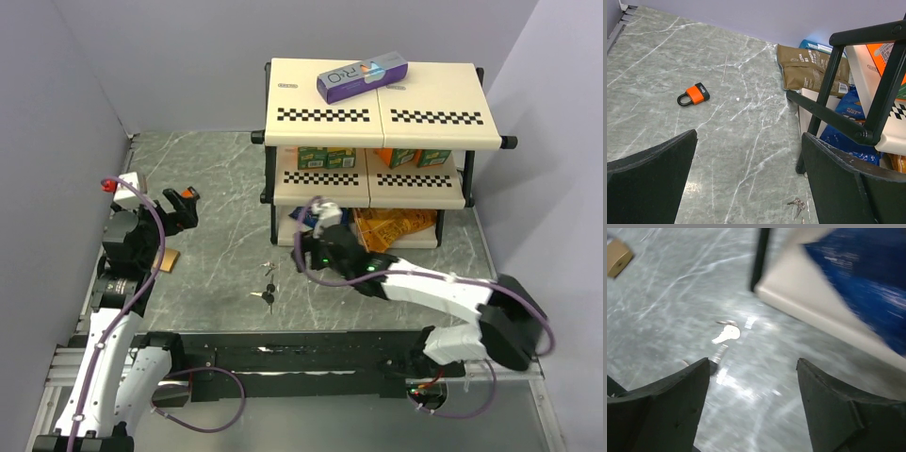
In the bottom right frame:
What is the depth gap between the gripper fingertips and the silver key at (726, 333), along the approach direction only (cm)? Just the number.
11.0

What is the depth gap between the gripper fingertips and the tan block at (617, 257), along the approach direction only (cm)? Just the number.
25.9

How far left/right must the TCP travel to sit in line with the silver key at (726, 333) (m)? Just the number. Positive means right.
-0.047

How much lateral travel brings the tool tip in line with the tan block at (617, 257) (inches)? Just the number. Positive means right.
-10.6

